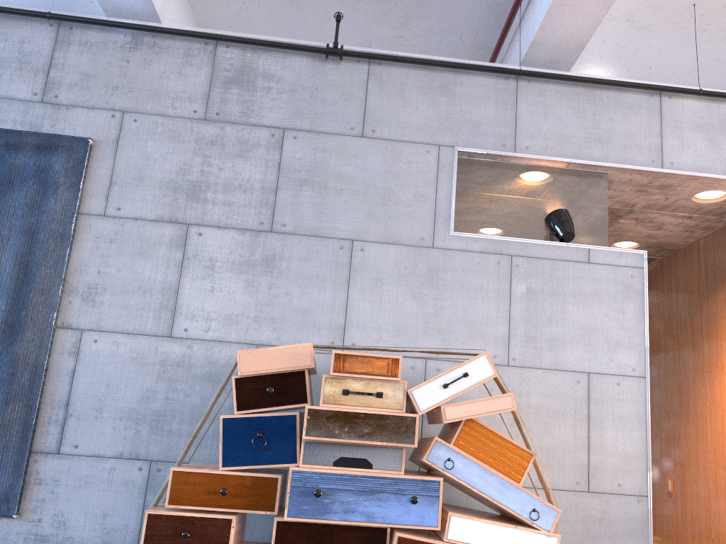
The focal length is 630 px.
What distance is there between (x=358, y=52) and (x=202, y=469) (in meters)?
2.72

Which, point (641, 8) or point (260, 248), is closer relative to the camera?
point (260, 248)

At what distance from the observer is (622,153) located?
417cm

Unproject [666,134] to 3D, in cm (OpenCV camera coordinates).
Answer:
(186, -102, 424)

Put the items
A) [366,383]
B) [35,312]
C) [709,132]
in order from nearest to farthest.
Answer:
[366,383] → [35,312] → [709,132]

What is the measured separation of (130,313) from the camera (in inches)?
144

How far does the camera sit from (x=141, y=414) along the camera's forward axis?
3547 mm

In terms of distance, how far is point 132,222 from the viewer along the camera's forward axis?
379 centimetres

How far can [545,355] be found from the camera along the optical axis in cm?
382

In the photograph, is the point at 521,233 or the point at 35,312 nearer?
the point at 35,312

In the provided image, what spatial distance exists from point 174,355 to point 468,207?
204 cm

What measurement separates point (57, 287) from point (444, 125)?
256 centimetres

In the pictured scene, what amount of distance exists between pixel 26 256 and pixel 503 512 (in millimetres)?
3023

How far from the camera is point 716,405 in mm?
4964

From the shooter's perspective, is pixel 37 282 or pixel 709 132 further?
pixel 709 132

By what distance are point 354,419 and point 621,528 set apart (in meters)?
1.86

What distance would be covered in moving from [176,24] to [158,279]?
204 centimetres

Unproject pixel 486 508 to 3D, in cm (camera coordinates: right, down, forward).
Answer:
(55, 128, 359)

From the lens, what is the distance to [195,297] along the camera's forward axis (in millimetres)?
3720

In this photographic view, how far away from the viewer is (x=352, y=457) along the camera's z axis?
9.59 ft

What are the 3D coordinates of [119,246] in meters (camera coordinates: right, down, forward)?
(-1.61, -0.24, 3.75)

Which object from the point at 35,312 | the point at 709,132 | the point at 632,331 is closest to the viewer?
the point at 35,312

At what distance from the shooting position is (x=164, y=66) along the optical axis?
403cm
